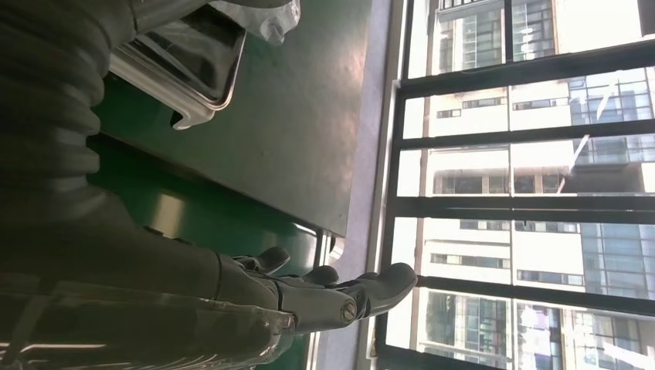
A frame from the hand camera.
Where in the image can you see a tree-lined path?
There isn't a tree-lined path in this view.
